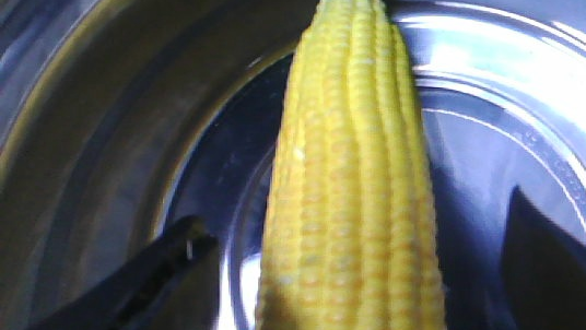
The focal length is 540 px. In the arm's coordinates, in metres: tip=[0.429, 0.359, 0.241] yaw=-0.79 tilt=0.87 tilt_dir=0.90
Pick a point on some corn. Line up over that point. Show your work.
Corn: pixel (351, 302)
Spot straight below the gripper: (382, 289)
Gap right in the picture ≈ -0.009 m
Gap up in the picture ≈ -0.004 m
Picture right, in the arm's axes = (cos(yaw), sin(yaw)) = (cos(-0.79), sin(-0.79)) = (0.704, -0.710)
Picture up, in the arm's axes = (-sin(yaw), cos(yaw)) = (0.710, 0.704)
Move = gap right · picture right + gap up · picture up = -0.009 · (0.704, -0.710) + (-0.004) · (0.710, 0.704) = (-0.009, 0.004) m
New position = tip + move = (0.429, 0.359) + (-0.009, 0.004) = (0.420, 0.363) m
Distance to move = √((-0.009)² + 0.004²) = 0.010 m
Lined up to begin with (within 0.02 m)? 0.010 < 0.02, so yes
